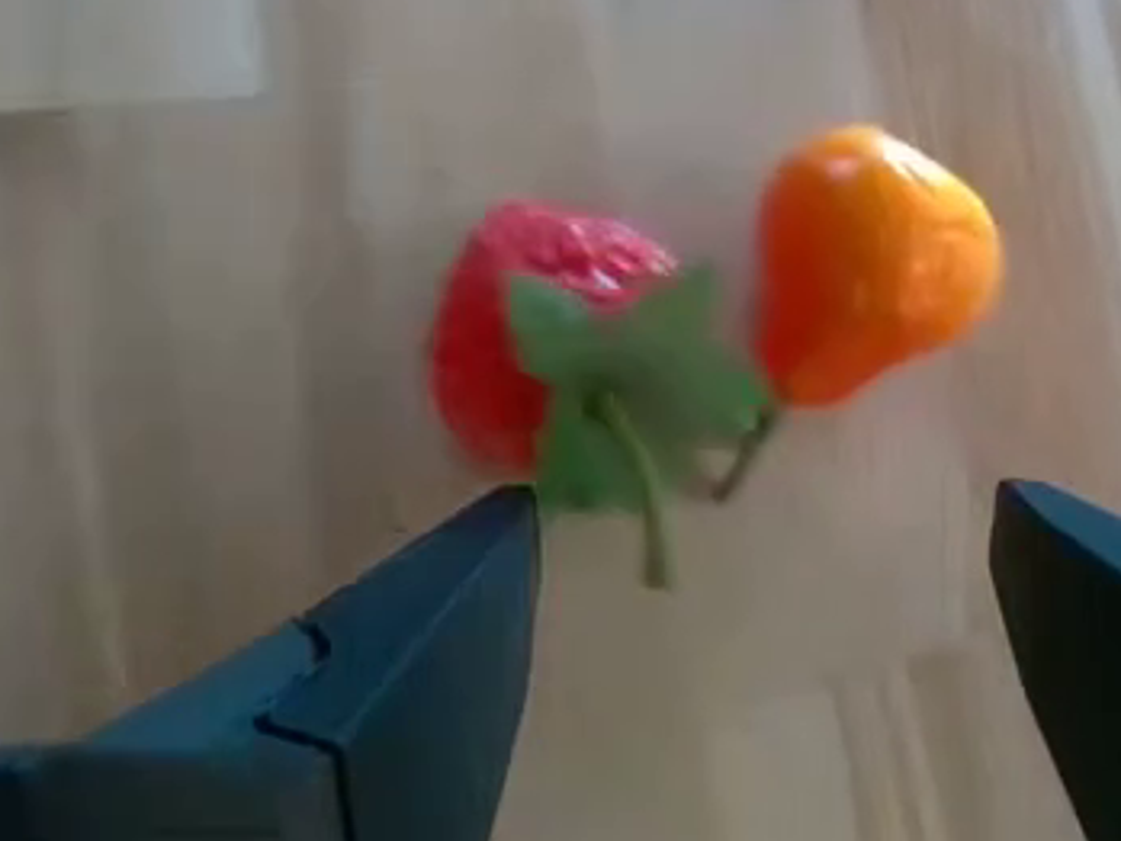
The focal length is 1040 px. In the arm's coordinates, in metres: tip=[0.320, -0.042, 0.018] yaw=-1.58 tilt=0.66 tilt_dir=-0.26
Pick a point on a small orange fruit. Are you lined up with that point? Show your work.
Small orange fruit: at (881, 261)
Spot straight below the gripper: (720, 539)
Error right in the picture ≈ 0.014 m
Error up in the picture ≈ 0.030 m
Picture right, in the arm's axes = (cos(yaw), sin(yaw)) = (cos(-1.58), sin(-1.58)) = (-0.009, -1.000)
Picture up, in the arm's axes = (-sin(yaw), cos(yaw)) = (1.000, -0.009)
Move = error right * picture right + error up * picture up = 0.014 * (-0.009, -1.000) + 0.030 * (1.000, -0.009) = (0.030, -0.014) m
New position = tip + move = (0.320, -0.042) + (0.030, -0.014) = (0.350, -0.056) m
Distance to move = sqrt(0.030^2 + (-0.014)^2) = 0.033 m
Lined up (within 0.02 m)? 0.033 >= 0.02, so no
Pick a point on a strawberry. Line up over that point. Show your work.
Strawberry: at (589, 386)
Spot straight below the gripper: (720, 539)
Error right in the picture ≈ -0.021 m
Error up in the picture ≈ 0.013 m
Picture right, in the arm's axes = (cos(yaw), sin(yaw)) = (cos(-1.58), sin(-1.58)) = (-0.009, -1.000)
Picture up, in the arm's axes = (-sin(yaw), cos(yaw)) = (1.000, -0.009)
Move = error right * picture right + error up * picture up = -0.021 * (-0.009, -1.000) + 0.013 * (1.000, -0.009) = (0.013, 0.021) m
New position = tip + move = (0.320, -0.042) + (0.013, 0.021) = (0.333, -0.021) m
Distance to move = sqrt(0.013^2 + 0.021^2) = 0.025 m
Already lined up (within 0.02 m)? 0.025 >= 0.02, so no
